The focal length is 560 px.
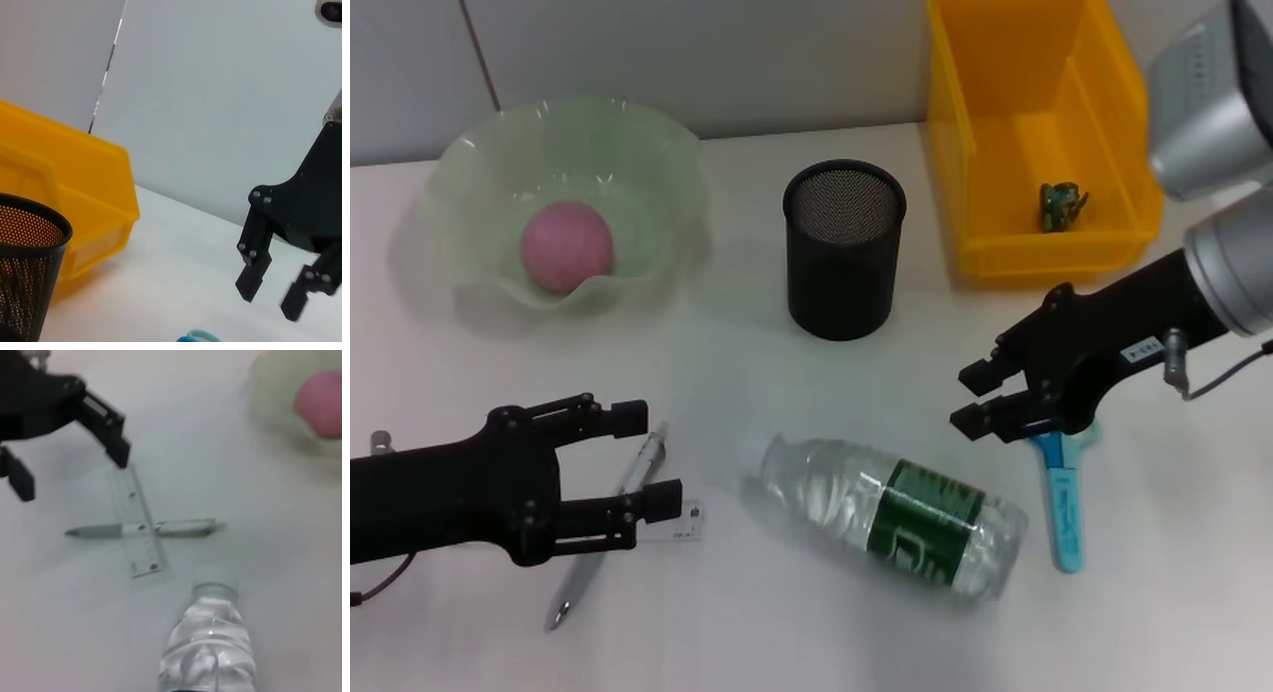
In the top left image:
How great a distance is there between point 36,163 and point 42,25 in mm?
311

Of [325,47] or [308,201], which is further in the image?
[325,47]

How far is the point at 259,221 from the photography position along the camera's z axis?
43.8 cm

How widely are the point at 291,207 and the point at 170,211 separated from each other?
42.1 cm

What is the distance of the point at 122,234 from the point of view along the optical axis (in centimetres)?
55.7

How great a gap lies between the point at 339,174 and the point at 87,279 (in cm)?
25.9

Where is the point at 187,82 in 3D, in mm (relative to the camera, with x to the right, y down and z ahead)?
(27, -139, 879)

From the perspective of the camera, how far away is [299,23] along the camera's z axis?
0.818 meters

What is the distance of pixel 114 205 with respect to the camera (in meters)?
0.570

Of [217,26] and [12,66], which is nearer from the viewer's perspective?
[12,66]

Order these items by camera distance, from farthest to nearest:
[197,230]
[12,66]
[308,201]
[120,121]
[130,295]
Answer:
[120,121] > [197,230] > [12,66] > [130,295] > [308,201]

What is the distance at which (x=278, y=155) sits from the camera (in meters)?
0.862

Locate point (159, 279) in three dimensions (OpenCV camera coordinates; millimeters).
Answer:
(-12, 115, 588)

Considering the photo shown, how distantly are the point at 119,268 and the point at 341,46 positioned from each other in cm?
47.0

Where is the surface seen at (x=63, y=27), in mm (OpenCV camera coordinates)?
(-140, -188, 743)

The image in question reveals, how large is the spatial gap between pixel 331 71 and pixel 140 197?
0.340 m

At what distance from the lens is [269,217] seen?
426 millimetres

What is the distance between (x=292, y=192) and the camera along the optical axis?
428mm

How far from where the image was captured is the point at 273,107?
0.850m

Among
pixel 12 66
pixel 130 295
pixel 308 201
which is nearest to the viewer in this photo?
pixel 308 201

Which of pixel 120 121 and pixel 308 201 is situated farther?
pixel 120 121

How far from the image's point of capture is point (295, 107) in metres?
0.842

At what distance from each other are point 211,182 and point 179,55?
0.207 m
